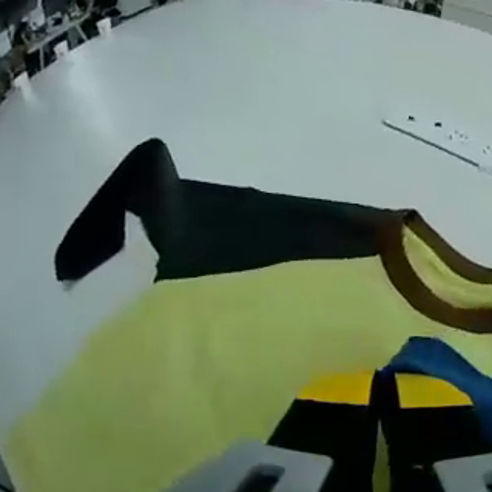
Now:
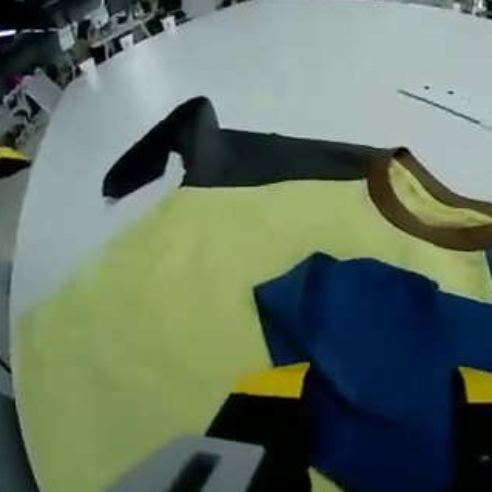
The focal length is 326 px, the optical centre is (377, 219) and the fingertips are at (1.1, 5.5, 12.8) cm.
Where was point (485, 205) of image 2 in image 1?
out of view
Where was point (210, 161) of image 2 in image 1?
[184, 236]
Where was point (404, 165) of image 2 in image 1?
[417, 233]
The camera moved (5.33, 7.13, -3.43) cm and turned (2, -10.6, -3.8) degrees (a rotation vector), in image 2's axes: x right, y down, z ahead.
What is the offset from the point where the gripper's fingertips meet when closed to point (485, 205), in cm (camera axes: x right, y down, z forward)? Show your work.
Same point in image 1: out of view, so can't triangulate
Depth ≈ 24.7 cm
Right of the camera ≈ 8.5 cm
Down from the camera ≈ -1.0 cm
From the fingertips = (right, down, depth) - fingertips = (8.5, -1.0, 24.7) - (1.1, 5.5, 12.8) = (7.4, -6.5, 11.9) cm
Would closing now pinch that exact spot? no
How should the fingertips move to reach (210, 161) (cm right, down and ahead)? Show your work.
Same point in image 1: (184, 236)
Lens distortion: too large to triangulate
Depth ≈ 29.2 cm
Right of the camera ≈ -16.8 cm
Down from the camera ≈ -5.8 cm
From the fingertips = (right, down, depth) - fingertips = (-16.8, -5.8, 29.2) - (1.1, 5.5, 12.8) = (-17.9, -11.3, 16.4) cm
Would closing now pinch that exact spot? no
